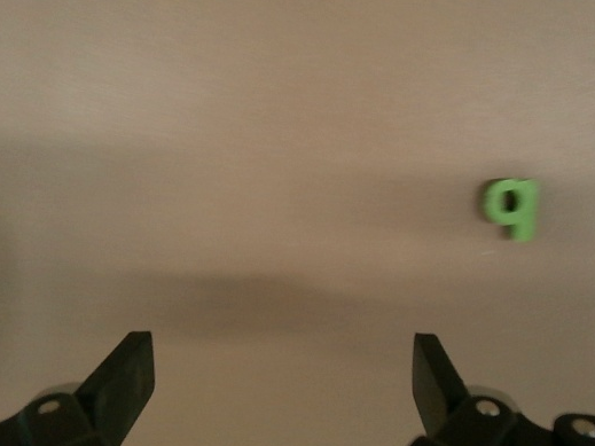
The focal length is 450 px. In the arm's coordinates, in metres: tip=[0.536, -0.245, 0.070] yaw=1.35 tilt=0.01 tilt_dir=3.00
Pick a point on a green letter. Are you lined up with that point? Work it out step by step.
Green letter: at (510, 209)
Spot straight below the gripper: (292, 294)
Gap right in the picture ≈ 0.116 m
Gap up in the picture ≈ 0.045 m
Picture right, in the arm's axes = (cos(yaw), sin(yaw)) = (cos(1.35), sin(1.35)) = (0.219, 0.976)
Picture up, in the arm's axes = (-sin(yaw), cos(yaw)) = (-0.976, 0.219)
Move = gap right * picture right + gap up * picture up = 0.116 * (0.219, 0.976) + 0.045 * (-0.976, 0.219) = (-0.019, 0.123) m
Goal = tip + move = (0.536, -0.245) + (-0.019, 0.123) = (0.517, -0.122) m
Distance to move = sqrt((-0.019)^2 + 0.123^2) = 0.124 m
Lined up (within 0.02 m)? 0.124 >= 0.02, so no
